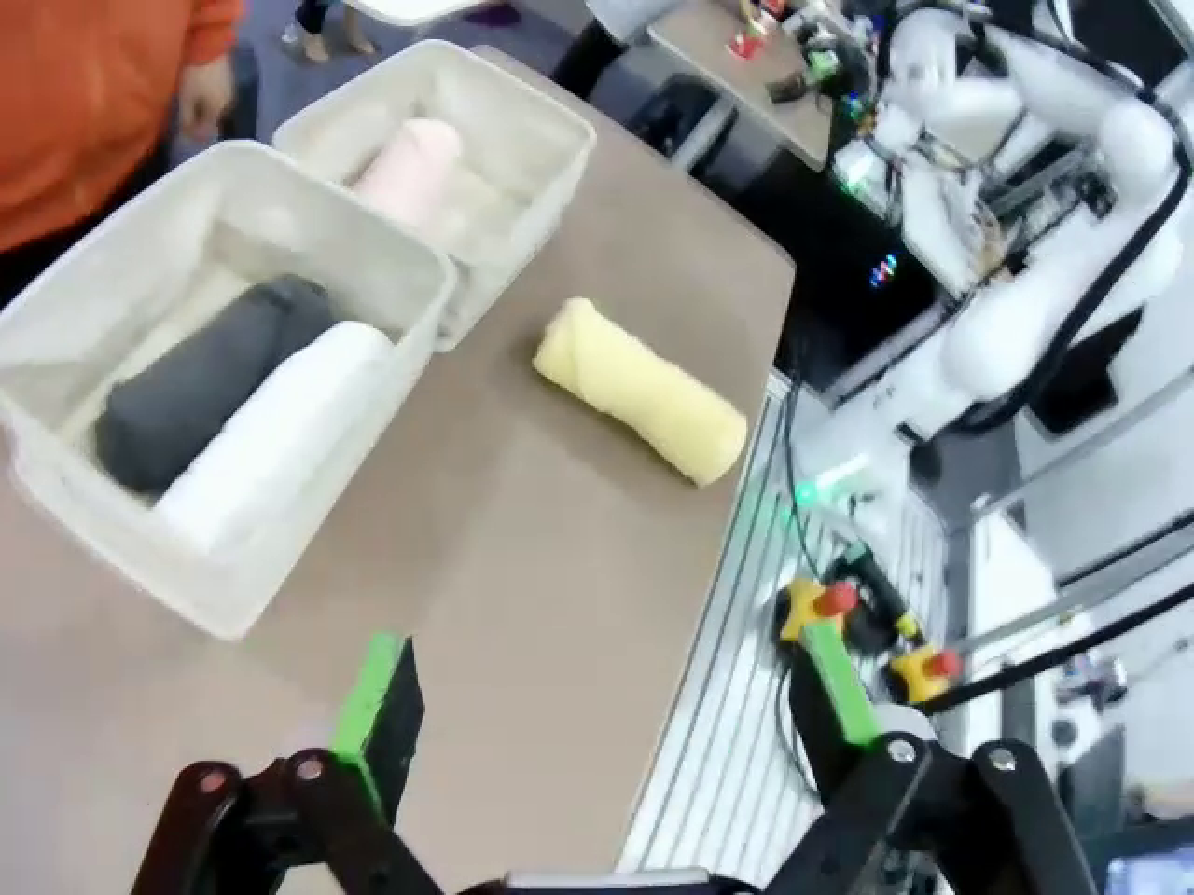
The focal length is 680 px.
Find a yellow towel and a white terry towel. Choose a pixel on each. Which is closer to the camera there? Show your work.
Yellow towel: at (586, 355), depth: about 59.9 cm
White terry towel: at (254, 467), depth: about 36.9 cm
Compare the depths: 36.9 < 59.9
Closer to the camera: white terry towel
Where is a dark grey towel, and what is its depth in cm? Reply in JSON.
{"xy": [163, 414], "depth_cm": 36.7}
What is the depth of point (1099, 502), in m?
2.070
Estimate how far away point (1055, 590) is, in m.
1.198
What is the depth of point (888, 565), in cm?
99.2
